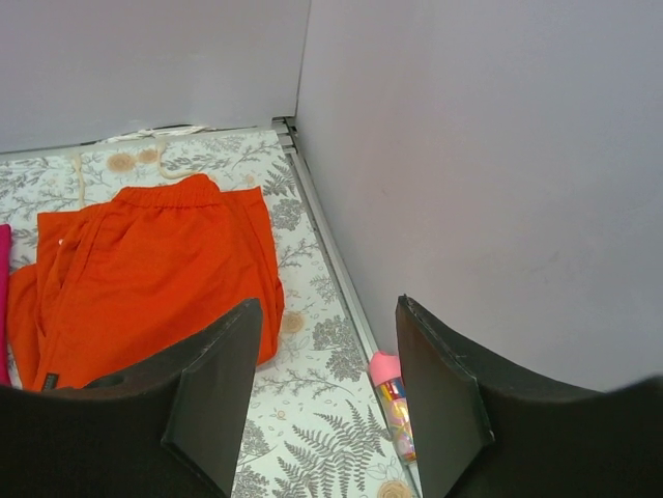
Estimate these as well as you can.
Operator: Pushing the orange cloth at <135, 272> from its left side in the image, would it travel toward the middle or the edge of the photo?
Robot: the middle
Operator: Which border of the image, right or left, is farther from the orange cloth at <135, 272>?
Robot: right
